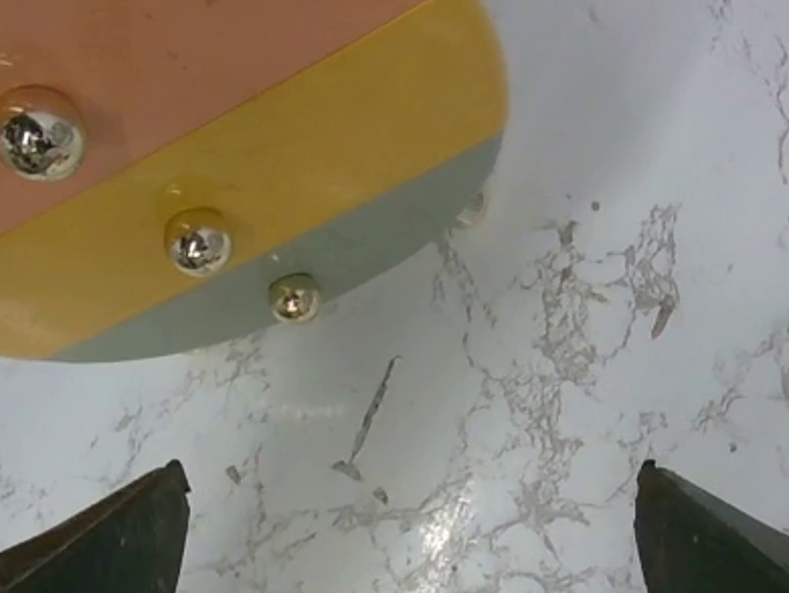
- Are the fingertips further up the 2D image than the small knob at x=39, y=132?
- no
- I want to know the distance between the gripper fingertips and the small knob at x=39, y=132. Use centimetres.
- 12.8 centimetres
